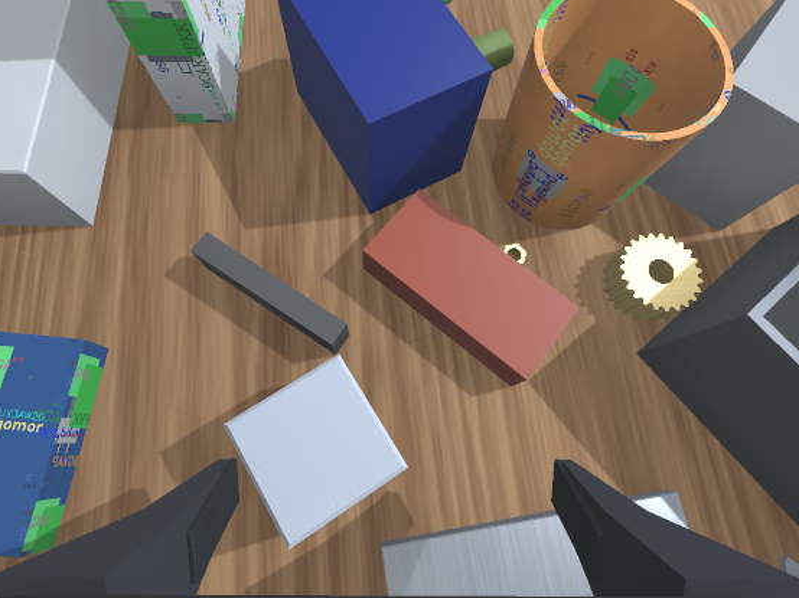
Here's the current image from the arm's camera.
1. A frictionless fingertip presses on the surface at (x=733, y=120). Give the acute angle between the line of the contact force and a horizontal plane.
0 deg
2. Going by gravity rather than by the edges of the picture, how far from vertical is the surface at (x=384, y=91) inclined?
90 deg
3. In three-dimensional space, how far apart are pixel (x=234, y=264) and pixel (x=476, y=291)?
0.096 metres
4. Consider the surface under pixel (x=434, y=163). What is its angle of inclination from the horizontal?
90 deg
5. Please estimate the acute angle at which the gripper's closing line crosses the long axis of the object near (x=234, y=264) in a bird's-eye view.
33 deg
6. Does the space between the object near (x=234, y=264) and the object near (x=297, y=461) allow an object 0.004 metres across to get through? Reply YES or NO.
YES
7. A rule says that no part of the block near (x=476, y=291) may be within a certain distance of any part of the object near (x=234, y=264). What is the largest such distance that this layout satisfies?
0.027 metres
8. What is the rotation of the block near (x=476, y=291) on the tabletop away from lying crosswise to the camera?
39 deg
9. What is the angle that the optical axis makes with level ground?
73 deg
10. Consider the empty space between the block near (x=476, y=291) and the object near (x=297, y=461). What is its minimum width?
0.039 metres
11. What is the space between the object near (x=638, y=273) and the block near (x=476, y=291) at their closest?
0.025 metres
